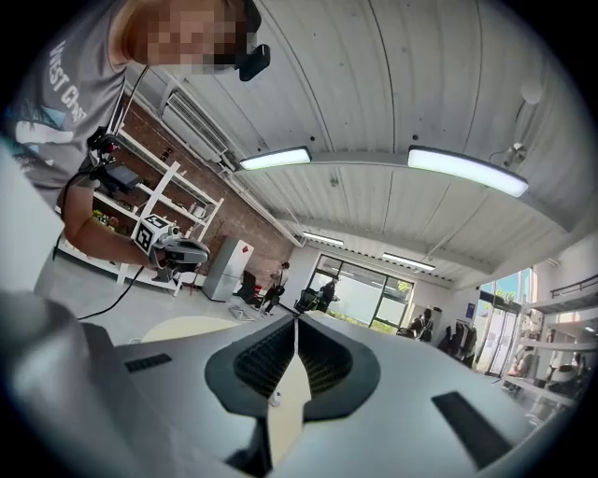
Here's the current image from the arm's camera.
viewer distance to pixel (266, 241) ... 5.04 meters.
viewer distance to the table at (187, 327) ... 0.66 meters.
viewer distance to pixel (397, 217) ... 2.36 meters.
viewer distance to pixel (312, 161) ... 1.82 meters.
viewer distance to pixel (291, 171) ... 2.57 meters.
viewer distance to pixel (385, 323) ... 4.02 meters.
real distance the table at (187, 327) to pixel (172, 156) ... 3.27 meters.
